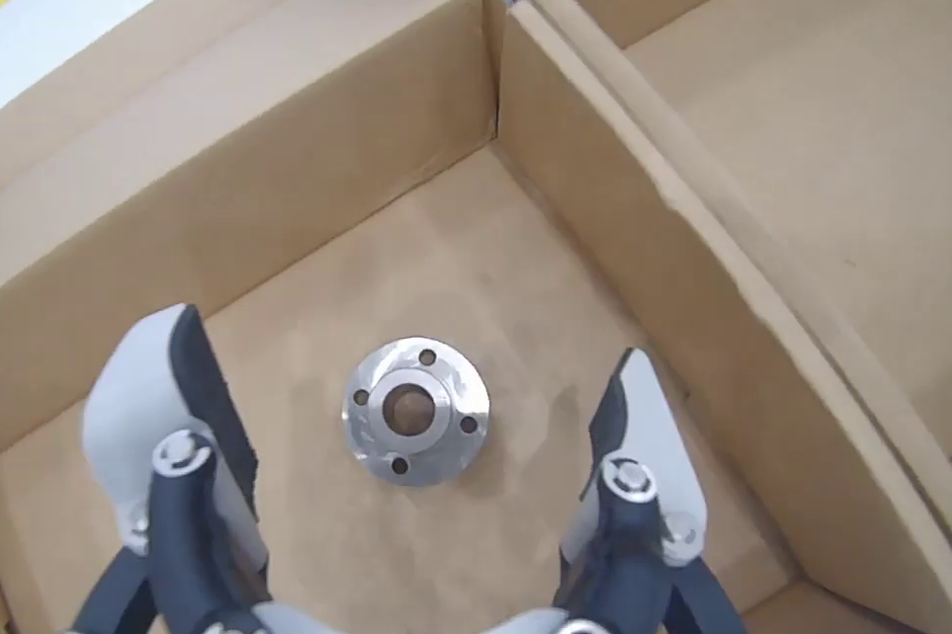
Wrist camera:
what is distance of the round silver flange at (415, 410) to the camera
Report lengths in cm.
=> 17.5cm
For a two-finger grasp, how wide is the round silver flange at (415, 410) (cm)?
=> 5.6cm
